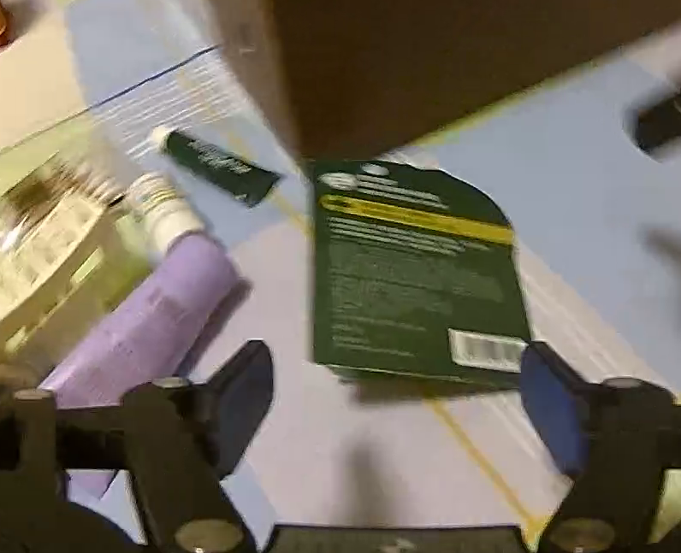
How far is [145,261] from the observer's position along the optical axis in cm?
29.4

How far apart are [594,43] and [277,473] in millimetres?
283

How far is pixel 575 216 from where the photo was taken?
0.901ft

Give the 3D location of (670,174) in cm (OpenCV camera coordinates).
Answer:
(16.1, -4.7, 28.1)

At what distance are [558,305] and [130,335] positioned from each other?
17.0 centimetres

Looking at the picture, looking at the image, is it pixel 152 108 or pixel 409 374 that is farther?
pixel 152 108

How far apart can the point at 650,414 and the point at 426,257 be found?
0.544ft

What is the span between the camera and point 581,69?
338 mm

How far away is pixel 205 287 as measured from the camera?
0.833 ft

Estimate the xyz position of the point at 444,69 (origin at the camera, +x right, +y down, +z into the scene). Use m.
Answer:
(0.049, -0.099, 0.292)

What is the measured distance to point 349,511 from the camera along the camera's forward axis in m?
0.211

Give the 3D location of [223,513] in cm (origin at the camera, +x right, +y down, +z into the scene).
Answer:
(-1.4, 2.8, 7.0)

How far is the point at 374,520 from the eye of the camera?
208 millimetres

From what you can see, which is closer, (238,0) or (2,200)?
(238,0)

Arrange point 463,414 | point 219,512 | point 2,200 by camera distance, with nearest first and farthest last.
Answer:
point 219,512 → point 463,414 → point 2,200

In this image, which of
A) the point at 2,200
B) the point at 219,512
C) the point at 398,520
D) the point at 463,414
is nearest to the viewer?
the point at 219,512

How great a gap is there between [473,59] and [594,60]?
9.4 cm

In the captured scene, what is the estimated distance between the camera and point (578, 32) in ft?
1.037

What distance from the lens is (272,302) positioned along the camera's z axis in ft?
0.888

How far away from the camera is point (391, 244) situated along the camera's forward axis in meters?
0.250

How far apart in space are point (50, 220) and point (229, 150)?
113 mm

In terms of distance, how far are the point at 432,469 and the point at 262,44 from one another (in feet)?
0.609

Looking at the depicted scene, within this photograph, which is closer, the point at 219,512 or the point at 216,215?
the point at 219,512
